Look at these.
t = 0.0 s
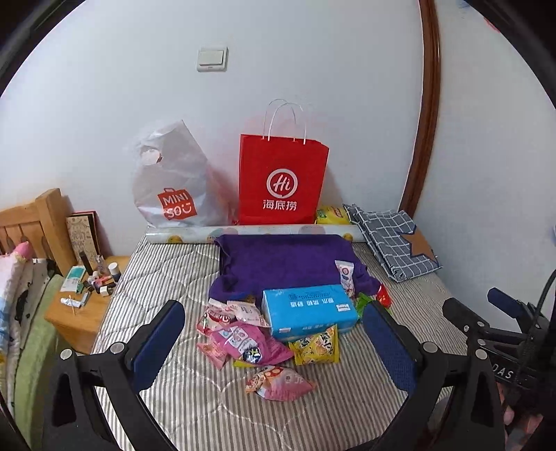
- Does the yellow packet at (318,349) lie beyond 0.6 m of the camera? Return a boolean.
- False
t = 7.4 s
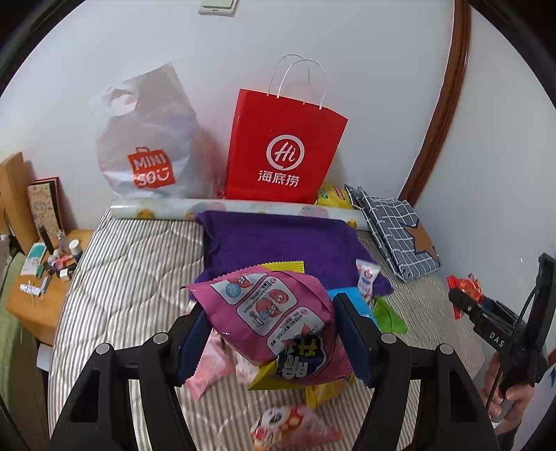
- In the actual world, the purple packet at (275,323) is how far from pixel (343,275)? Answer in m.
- About 0.343 m
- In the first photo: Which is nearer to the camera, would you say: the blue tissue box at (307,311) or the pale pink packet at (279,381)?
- The pale pink packet
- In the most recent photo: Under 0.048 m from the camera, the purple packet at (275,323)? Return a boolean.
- False
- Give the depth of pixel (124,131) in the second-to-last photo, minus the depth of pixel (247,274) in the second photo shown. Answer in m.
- 0.378 m
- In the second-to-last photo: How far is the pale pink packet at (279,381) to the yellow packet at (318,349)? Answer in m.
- About 0.081 m
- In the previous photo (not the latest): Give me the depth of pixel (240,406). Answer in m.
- About 0.234 m
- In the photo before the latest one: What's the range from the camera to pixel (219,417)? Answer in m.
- About 0.213 m
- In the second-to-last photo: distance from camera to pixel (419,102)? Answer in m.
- About 0.564 m
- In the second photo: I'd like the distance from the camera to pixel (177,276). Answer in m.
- About 0.318 m
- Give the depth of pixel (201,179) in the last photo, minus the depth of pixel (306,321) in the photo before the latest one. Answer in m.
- 0.105 m
